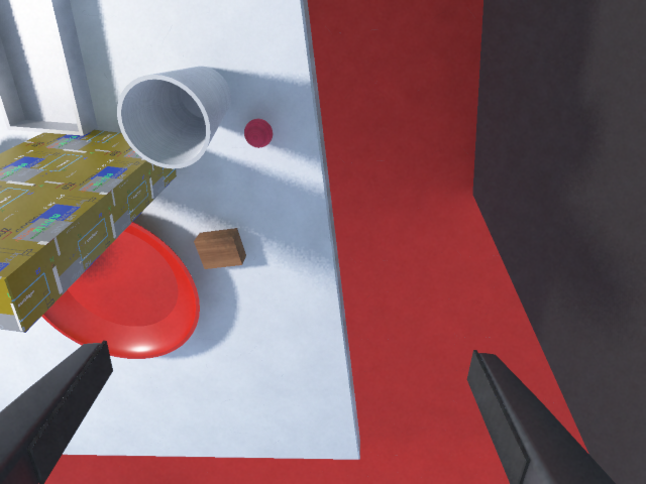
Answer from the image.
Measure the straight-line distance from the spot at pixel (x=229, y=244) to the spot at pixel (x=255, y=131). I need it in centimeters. 12 cm
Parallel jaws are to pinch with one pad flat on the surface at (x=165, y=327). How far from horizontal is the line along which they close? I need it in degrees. 59 degrees
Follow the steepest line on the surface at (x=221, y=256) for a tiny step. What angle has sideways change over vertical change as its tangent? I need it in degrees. 90 degrees
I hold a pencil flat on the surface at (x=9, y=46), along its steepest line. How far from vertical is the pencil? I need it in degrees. 89 degrees
